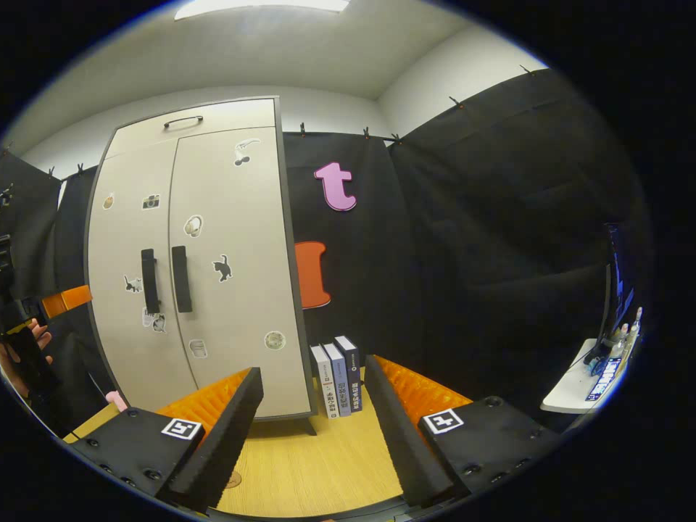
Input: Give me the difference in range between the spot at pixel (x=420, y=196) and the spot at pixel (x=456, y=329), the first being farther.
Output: 0.156 meters.
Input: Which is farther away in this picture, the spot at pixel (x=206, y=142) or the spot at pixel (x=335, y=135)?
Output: The spot at pixel (x=335, y=135).
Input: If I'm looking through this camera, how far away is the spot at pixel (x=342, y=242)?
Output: 1.066 meters.
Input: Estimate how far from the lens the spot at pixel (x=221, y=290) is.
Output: 0.402 meters.
